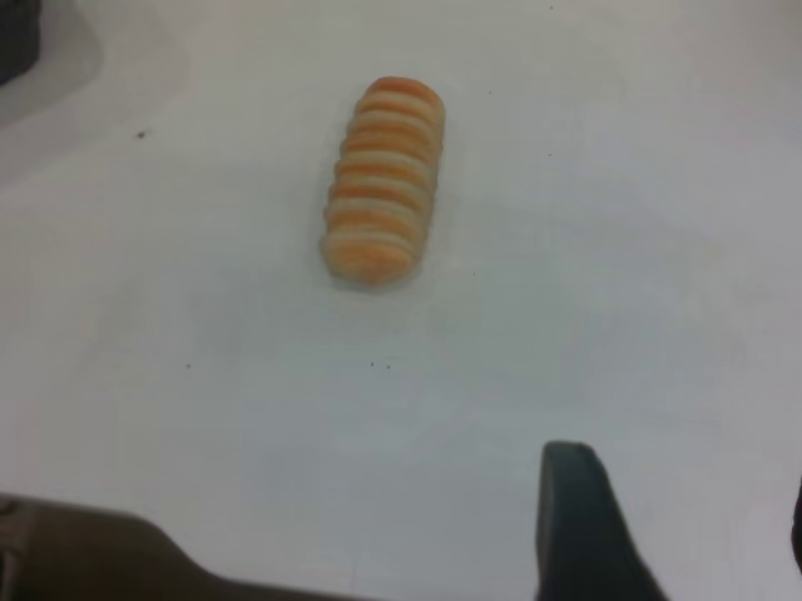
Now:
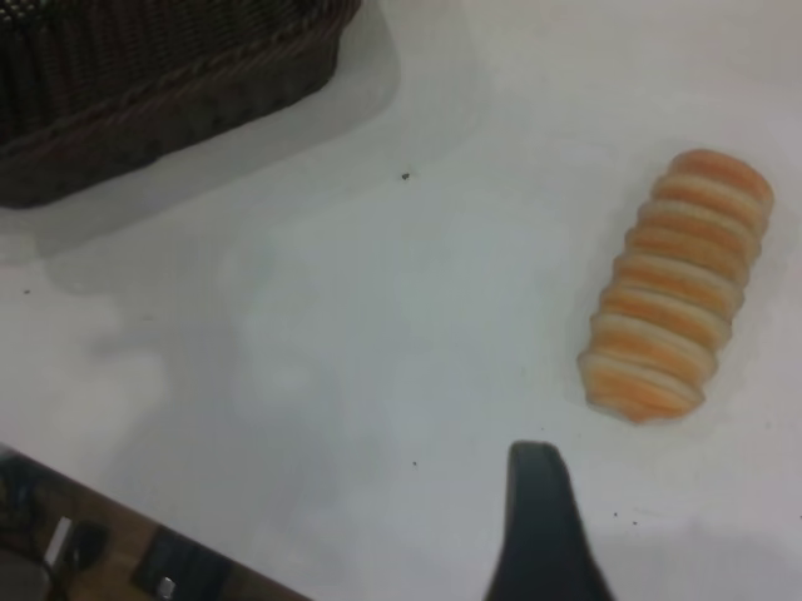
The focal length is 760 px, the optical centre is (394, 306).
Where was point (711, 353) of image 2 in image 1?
[418, 216]
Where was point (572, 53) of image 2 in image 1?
[273, 28]
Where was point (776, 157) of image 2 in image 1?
[442, 88]
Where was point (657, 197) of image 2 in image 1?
[359, 112]
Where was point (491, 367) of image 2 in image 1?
[248, 272]
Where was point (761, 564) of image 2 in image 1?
[487, 373]
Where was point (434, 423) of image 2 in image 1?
[203, 327]
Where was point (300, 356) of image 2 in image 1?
[60, 295]
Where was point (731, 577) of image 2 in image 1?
[467, 389]
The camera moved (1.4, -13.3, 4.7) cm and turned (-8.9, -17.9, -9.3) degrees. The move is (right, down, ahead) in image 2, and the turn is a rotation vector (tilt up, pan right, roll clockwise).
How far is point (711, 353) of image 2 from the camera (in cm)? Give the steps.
In image 1: (418, 216)
Lens distortion: small
Without the rotation = (418, 216) rotated by (8.9, 17.9, 9.3) degrees = (697, 109)
Disparity in y = 109 - 353 = -244 px
Pixels from centre = 109 - 306 = -197 px
Depth = (focal length * move down - pixels from centre * move ahead) / disparity = (760 * (-13.3) - (-197) * 4.7) / (-244) = (-10108 - (-925.9)) / (-244) = -9182.1 / (-244) = 37.6 cm
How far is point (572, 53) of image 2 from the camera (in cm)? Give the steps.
In image 1: (273, 28)
Lens distortion: small
Without the rotation = (273, 28) rotated by (8.9, 17.9, 9.3) degrees = (573, -116)
Disparity in y = -116 - 53 = -169 px
Pixels from centre = -116 - 306 = -422 px
Depth = (focal length * move down - pixels from centre * move ahead) / disparity = (760 * (-13.3) - (-422) * 4.7) / (-169) = (-10108 - (-1983.4)) / (-169) = -8124.6 / (-169) = 48.1 cm
